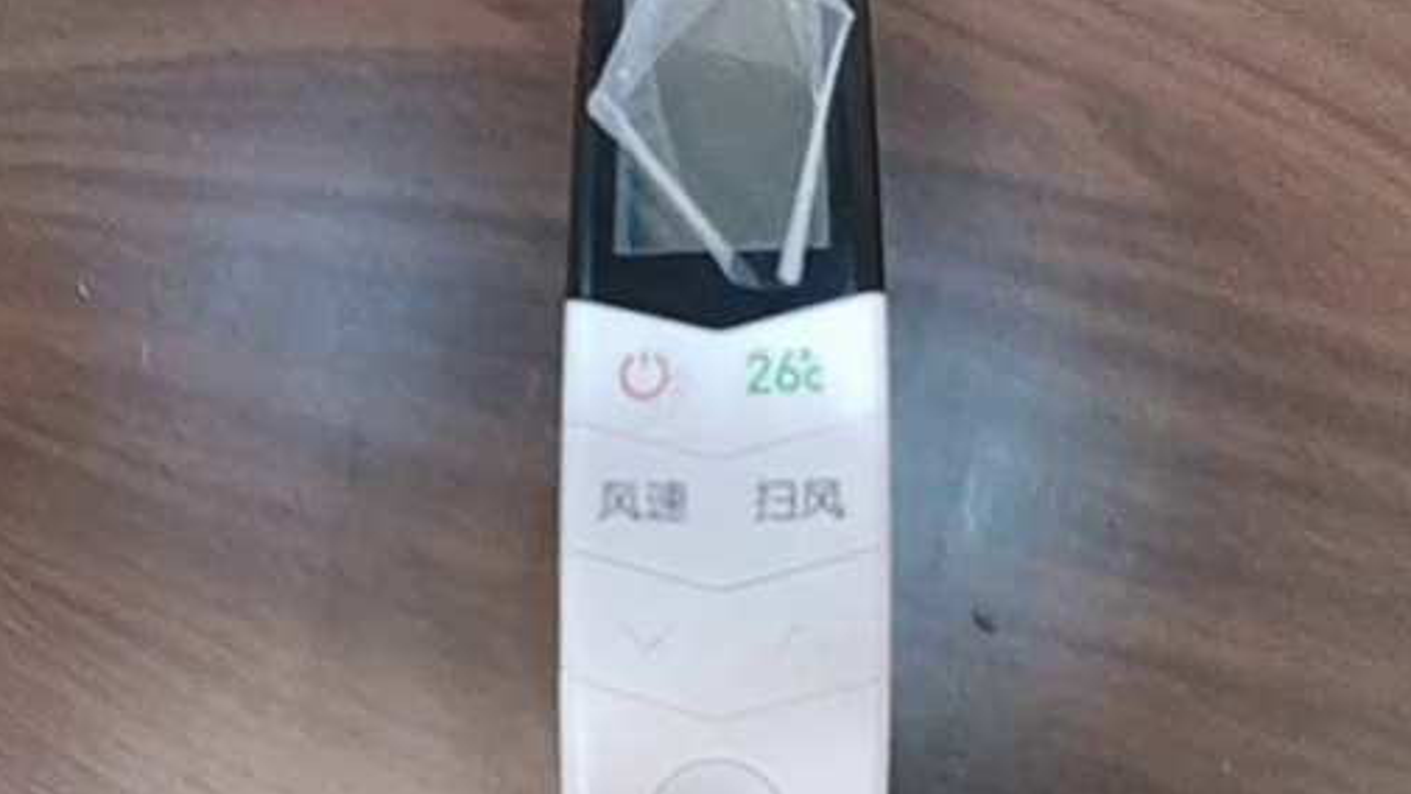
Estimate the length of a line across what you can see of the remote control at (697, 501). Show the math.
Real size: about 2.7 cm
Endpoints: (563, 501), (887, 501)
Apparent size = 887 - 563 = 324 px
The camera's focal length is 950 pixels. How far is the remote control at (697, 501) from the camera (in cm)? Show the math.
Depth = focal length * real size / apparent size = 950 * 2.7 / 324 = 7.9 cm
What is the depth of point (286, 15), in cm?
11.6
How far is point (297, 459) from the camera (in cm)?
11.1
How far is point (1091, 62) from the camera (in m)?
0.10
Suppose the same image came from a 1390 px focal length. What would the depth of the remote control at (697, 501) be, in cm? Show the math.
Depth = focal length * real size / apparent size = 1390 * 2.7 / 324 = 11.6 cm
